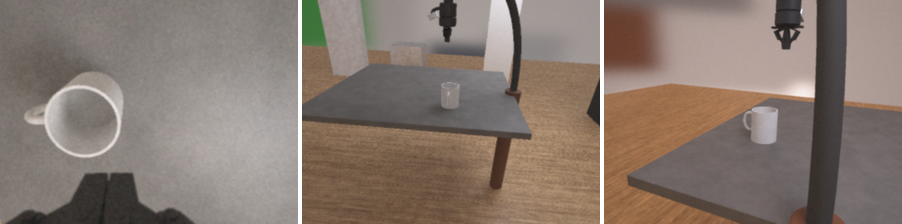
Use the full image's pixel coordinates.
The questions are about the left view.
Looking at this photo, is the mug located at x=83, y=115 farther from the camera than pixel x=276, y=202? no
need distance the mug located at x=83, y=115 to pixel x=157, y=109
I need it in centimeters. approximately 11 cm
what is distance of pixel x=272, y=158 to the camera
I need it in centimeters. approximately 43 cm
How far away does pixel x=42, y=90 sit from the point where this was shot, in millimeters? approximately 377 mm
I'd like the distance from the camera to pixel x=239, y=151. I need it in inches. approximately 17 in
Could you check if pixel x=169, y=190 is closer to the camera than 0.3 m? no
